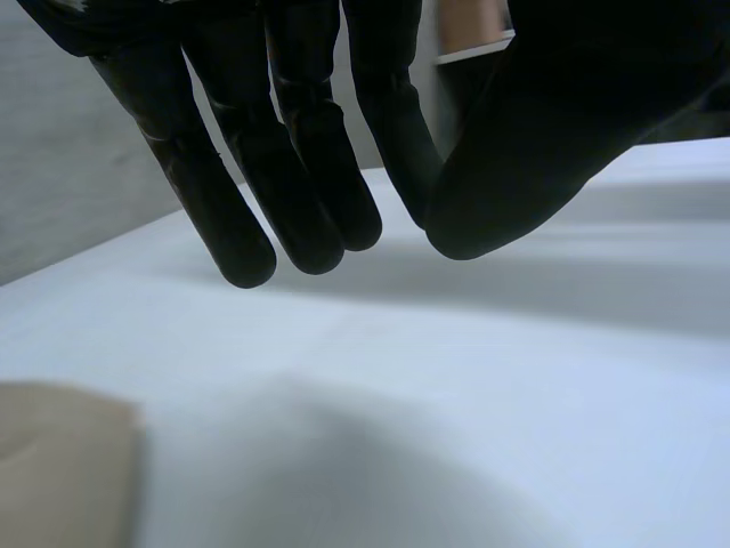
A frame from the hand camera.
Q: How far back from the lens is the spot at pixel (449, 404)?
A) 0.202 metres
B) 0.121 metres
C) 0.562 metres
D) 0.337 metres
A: A
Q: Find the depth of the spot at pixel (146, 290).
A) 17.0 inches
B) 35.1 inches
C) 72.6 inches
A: A
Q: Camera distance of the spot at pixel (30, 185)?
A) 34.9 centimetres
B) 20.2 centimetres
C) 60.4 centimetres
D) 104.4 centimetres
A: C
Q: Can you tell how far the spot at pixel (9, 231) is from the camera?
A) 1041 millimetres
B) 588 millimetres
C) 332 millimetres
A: B
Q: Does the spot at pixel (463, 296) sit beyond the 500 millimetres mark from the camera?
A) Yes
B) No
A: B
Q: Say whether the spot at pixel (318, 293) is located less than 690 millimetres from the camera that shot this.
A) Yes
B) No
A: A
